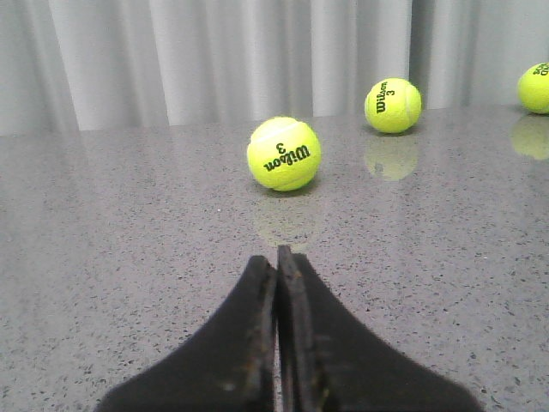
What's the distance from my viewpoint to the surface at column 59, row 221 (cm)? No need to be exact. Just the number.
39

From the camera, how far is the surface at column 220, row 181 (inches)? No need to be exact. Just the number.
17

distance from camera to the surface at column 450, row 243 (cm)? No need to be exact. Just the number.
29

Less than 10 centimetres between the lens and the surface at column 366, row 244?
No.

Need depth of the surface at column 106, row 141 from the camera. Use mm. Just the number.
639

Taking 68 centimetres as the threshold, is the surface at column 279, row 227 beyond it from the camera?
No.

